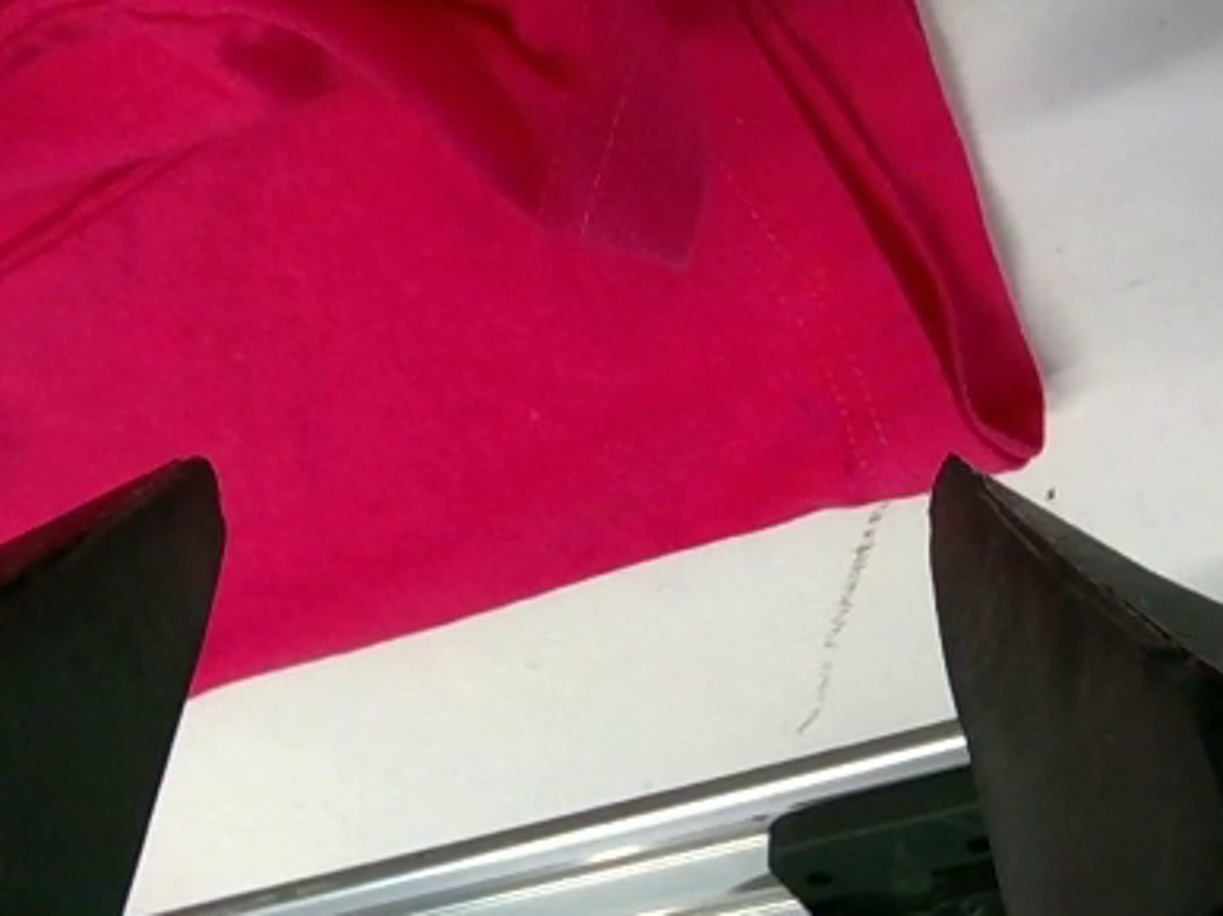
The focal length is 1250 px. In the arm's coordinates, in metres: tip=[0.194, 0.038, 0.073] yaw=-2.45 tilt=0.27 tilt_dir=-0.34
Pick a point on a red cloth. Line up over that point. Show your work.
Red cloth: pixel (317, 39)
Spot straight below the gripper: (630, 256)
Error right in the picture ≈ -0.044 m
Error up in the picture ≈ 0.033 m
Picture right, in the arm's axes = (cos(yaw), sin(yaw)) = (cos(-2.45), sin(-2.45)) = (-0.770, -0.638)
Picture up, in the arm's axes = (-sin(yaw), cos(yaw)) = (0.638, -0.770)
Move = error right × picture right + error up × picture up = -0.044 × (-0.770, -0.638) + 0.033 × (0.638, -0.770) = (0.055, 0.003) m
New position = tip + move = (0.194, 0.038) + (0.055, 0.003) = (0.249, 0.041) m
Length of the move = √(0.055² + 0.003²) = 0.055 m
Already lined up (within 0.02 m)? 0.055 ≥ 0.02, so no
